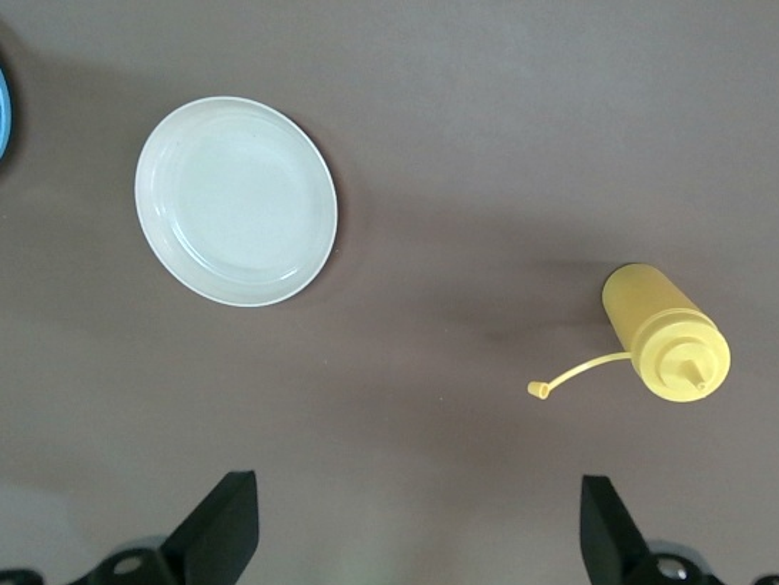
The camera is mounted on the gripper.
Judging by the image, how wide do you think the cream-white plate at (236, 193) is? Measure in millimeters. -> Roughly 197 mm
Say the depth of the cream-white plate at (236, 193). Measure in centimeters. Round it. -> Roughly 54 cm
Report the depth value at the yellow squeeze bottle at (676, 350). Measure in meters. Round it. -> Roughly 0.37 m
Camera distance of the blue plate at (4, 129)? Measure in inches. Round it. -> Roughly 21 in
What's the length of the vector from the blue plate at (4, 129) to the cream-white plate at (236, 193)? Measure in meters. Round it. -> Roughly 0.23 m
